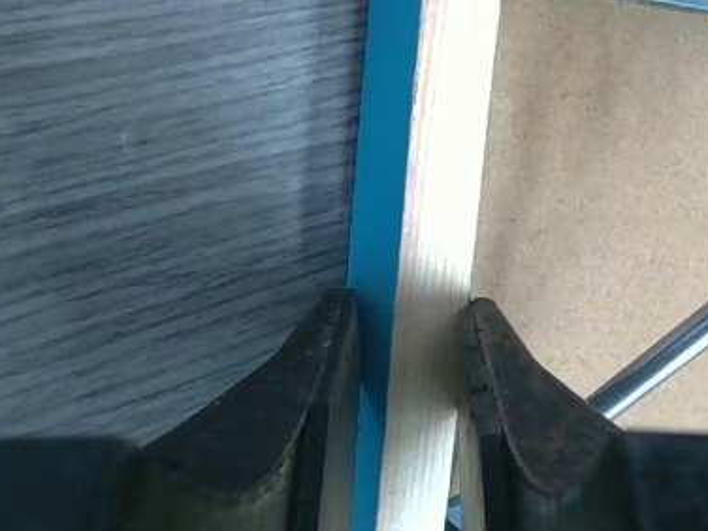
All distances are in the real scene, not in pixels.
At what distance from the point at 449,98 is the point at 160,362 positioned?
6.6cm

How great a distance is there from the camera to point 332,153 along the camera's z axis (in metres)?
0.146

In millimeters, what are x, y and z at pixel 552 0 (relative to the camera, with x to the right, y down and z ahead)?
(38, -50, 150)

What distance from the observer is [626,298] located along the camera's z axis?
0.172 meters

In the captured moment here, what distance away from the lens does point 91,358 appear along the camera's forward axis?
0.451 feet

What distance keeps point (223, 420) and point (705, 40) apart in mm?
134

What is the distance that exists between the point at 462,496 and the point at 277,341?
4.3cm

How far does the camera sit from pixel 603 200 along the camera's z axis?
16.5 cm

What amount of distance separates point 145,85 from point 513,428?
8.1 centimetres

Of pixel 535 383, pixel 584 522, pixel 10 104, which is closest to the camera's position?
pixel 584 522

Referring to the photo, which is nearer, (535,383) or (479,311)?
(535,383)

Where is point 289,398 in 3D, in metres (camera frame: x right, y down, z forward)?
(-0.007, 0.015, 0.097)

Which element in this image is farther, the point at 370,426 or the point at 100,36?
the point at 370,426

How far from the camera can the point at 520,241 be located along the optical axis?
159mm

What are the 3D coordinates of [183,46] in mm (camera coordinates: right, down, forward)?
(-27, -35, 131)

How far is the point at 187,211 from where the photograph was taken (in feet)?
0.453

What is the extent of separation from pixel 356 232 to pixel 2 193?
0.057m

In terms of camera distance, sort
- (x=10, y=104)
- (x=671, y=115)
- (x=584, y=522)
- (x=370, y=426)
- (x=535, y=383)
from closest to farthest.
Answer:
(x=584, y=522) → (x=535, y=383) → (x=10, y=104) → (x=370, y=426) → (x=671, y=115)

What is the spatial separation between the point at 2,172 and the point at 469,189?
0.074 m

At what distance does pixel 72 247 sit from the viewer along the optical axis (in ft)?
0.434

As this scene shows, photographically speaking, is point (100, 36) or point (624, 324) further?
point (624, 324)

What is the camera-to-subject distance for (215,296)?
144 millimetres

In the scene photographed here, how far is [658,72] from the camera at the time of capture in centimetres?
16.3
